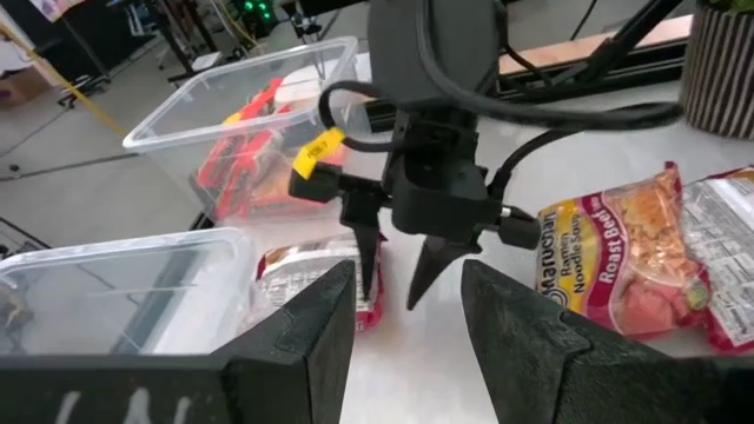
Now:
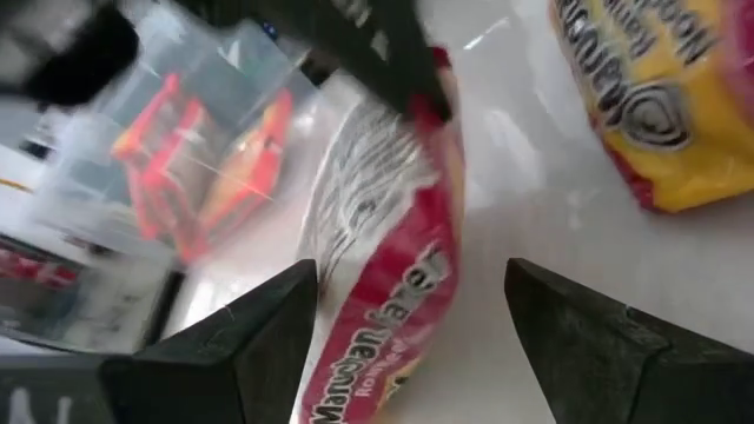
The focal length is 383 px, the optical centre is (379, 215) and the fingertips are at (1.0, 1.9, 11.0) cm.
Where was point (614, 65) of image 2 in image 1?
[553, 271]
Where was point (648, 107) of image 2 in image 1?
[557, 298]
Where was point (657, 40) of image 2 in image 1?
[571, 275]
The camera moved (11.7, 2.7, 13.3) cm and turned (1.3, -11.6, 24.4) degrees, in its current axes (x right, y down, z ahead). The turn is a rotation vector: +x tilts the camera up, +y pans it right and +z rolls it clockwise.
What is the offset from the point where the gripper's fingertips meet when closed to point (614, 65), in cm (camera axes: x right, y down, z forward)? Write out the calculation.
In image 1: (553, 271)
Lens distortion: small
Corrected for the turn = (553, 271) rotated by (-1.3, 11.6, -24.4) degrees = (667, 183)
Disparity in y = 183 − 65 = 118 px
Pixels from centre = 183 − 215 = -32 px
Depth = (focal length × move down − pixels from centre × move ahead) / disparity = (383 × 2.7 − (-32) × 13.3) / 118 = (1034.1 − (-425.6)) / 118 = 1459.7 / 118 = 12.4 cm
Right of the camera = (x − centre x) × depth / focal length = (614 − 379) × 12.4 / 383 = 7.6 cm
Down from the camera = (y − centre y) × depth / focal length = (65 − 215) × 12.4 / 383 = -4.9 cm
From the fingertips = (right, down, depth) − fingertips = (7.6, -4.9, 12.4) − (1.0, 1.9, 11.0) = (6.6, -6.8, 1.4) cm
Between the fingers? no
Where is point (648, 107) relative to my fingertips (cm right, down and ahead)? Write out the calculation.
In image 1: (557, 298)
Lens distortion: small
Corrected for the turn = (557, 298) rotated by (-1.3, 11.6, -24.4) degrees = (686, 209)
Disparity in y = 209 − 107 = 102 px
Pixels from centre = 209 − 215 = -6 px
Depth = (focal length × move down − pixels from centre × move ahead) / disparity = (383 × 2.7 − (-6) × 13.3) / 102 = (1034.1 − (-79.8)) / 102 = 1113.9 / 102 = 10.9 cm
Right of the camera = (x − centre x) × depth / focal length = (648 − 379) × 10.9 / 383 = 7.7 cm
Down from the camera = (y − centre y) × depth / focal length = (107 − 215) × 10.9 / 383 = -3.1 cm
From the fingertips = (right, down, depth) − fingertips = (7.7, -3.1, 10.9) − (1.0, 1.9, 11.0) = (6.7, -5.0, -0.1) cm
Between the fingers? no
